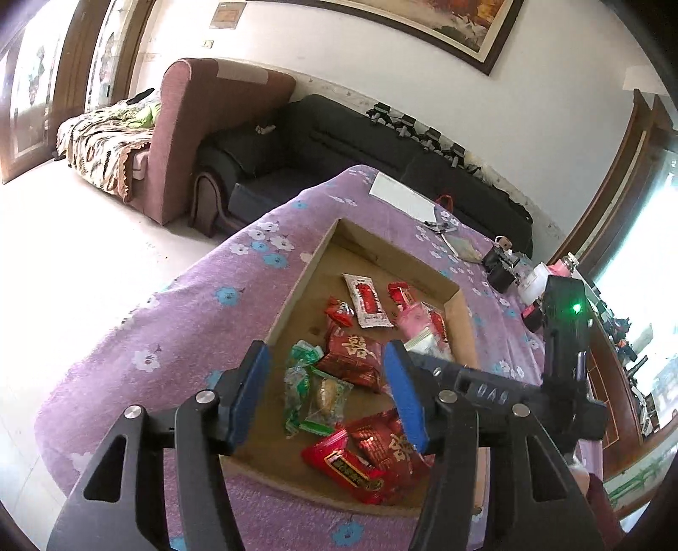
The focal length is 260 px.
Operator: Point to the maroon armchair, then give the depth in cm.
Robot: <198, 127>, 100.0cm
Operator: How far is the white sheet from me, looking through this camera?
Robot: From the viewpoint of this photo, the white sheet is 63.7cm away.
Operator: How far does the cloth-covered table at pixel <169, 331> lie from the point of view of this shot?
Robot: Relative to the camera, the cloth-covered table at pixel <169, 331> sits at a depth of 17.0cm.
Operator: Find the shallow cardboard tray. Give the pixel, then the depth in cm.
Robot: <296, 293>, 22.7cm
